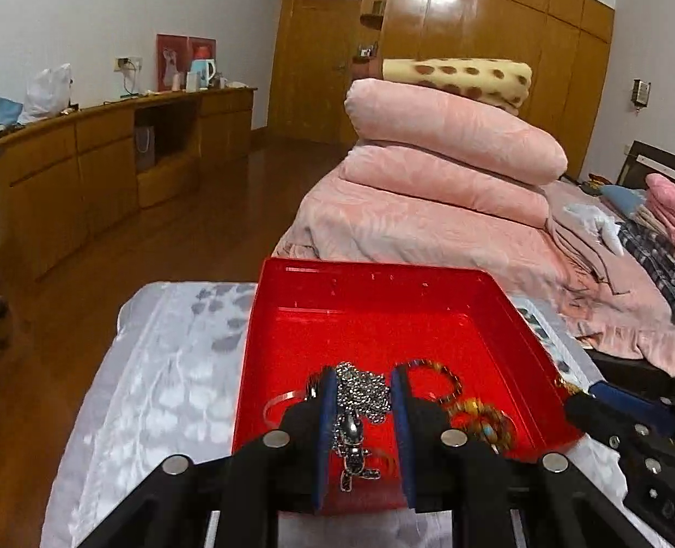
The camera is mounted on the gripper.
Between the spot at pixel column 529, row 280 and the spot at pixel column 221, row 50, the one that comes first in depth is the spot at pixel column 529, row 280.
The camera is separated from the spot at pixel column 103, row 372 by twenty-five centimetres.
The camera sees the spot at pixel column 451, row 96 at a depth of seventy-eight centimetres.
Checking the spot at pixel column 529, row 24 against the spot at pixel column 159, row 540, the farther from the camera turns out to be the spot at pixel column 529, row 24.
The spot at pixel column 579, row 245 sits seventy-five centimetres from the camera.
